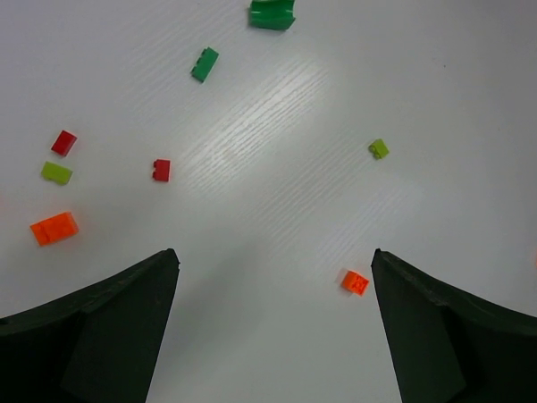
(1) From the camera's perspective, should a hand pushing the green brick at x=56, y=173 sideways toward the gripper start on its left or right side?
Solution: left
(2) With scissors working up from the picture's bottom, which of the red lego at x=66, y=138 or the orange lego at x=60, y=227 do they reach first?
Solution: the orange lego
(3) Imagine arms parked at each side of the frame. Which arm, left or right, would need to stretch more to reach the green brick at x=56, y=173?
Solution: right
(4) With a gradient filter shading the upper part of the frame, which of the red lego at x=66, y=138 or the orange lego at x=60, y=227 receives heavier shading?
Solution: the red lego
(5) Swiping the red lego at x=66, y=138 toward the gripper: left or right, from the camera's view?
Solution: right
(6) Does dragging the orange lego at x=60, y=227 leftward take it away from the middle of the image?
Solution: yes
